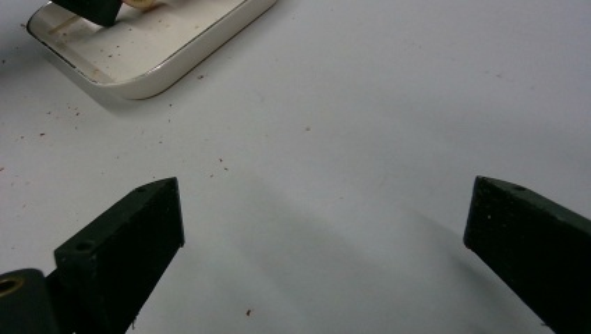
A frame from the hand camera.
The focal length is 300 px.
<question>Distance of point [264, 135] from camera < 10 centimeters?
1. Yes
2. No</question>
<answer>2. No</answer>
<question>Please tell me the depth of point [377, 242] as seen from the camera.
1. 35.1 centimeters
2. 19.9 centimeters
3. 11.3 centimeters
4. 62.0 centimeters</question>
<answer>3. 11.3 centimeters</answer>
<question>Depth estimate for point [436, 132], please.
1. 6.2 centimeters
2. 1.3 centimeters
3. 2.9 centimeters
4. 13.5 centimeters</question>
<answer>4. 13.5 centimeters</answer>
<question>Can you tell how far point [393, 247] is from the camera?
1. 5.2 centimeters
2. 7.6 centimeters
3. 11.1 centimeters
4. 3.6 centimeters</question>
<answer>3. 11.1 centimeters</answer>
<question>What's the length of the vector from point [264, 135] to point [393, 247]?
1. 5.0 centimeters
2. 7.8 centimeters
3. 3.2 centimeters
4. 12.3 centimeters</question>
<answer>2. 7.8 centimeters</answer>
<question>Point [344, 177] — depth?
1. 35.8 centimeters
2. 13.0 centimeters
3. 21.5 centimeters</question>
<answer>2. 13.0 centimeters</answer>
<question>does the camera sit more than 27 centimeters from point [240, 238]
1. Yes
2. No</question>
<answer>2. No</answer>
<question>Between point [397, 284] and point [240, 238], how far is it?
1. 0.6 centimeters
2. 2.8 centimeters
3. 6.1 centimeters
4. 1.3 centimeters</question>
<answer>3. 6.1 centimeters</answer>
